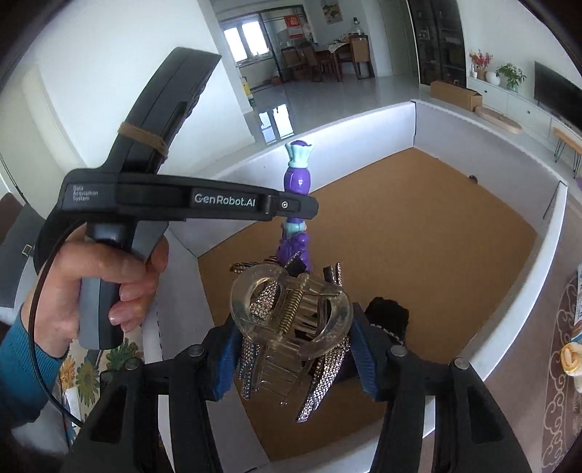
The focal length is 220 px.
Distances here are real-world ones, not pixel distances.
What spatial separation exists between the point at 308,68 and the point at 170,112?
4766 mm

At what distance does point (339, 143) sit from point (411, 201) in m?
0.131

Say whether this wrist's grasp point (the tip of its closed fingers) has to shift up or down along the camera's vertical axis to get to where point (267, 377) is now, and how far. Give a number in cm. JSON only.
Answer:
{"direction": "down", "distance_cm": 3.2}

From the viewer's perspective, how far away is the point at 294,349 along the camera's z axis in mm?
95

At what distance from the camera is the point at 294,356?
0.097 m

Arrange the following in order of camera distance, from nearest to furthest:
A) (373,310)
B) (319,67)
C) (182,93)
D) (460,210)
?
(182,93) < (373,310) < (460,210) < (319,67)

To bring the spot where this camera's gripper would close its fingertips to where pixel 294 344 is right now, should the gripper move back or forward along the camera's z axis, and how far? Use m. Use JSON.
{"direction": "back", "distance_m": 0.033}

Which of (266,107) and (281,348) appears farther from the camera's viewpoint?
(266,107)

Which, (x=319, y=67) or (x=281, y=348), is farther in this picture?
(x=319, y=67)

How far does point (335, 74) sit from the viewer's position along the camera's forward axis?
301.8cm

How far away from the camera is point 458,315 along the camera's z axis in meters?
0.170

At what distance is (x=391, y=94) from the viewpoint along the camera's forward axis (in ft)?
7.138

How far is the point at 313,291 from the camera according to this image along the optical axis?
105 millimetres

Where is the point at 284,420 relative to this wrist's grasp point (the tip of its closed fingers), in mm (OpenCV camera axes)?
(-10, 115, 27)

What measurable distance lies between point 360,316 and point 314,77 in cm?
467.9

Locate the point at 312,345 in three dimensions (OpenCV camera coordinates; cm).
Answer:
(0.8, 4.3, 9.5)

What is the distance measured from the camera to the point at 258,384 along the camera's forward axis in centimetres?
10.8

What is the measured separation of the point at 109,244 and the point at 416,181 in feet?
1.218

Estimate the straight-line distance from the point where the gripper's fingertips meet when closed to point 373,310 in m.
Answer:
0.079

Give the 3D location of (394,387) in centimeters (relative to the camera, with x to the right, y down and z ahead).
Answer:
(3.5, 4.8, 6.2)

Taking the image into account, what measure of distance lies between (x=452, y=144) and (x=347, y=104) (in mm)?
2384

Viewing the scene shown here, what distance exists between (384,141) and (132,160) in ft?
1.188

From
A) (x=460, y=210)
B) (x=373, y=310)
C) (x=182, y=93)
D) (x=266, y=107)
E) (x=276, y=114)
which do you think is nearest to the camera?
(x=182, y=93)

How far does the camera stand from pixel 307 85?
3224 mm

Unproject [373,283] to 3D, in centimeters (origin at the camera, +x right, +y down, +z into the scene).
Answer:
(8.1, 3.5, 22.1)

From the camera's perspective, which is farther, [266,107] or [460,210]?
[266,107]

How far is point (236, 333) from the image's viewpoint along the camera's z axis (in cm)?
9.7
